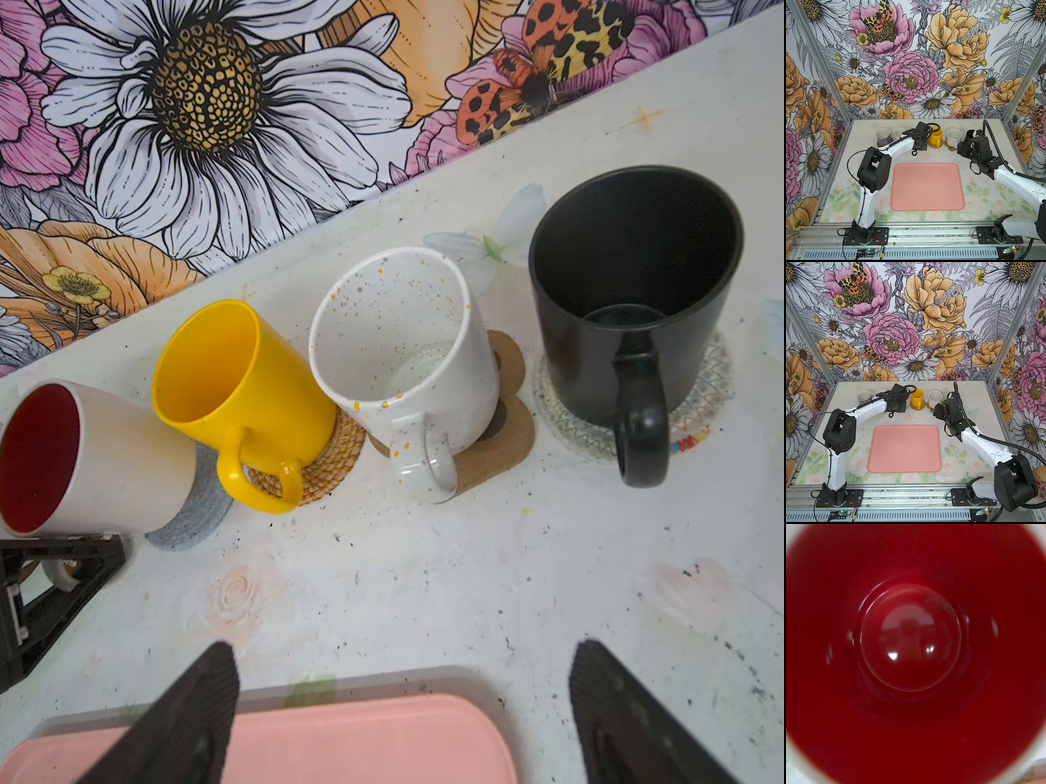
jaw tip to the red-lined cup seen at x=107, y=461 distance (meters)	0.229
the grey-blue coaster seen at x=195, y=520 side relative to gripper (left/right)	left
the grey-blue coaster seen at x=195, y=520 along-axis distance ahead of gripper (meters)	0.216
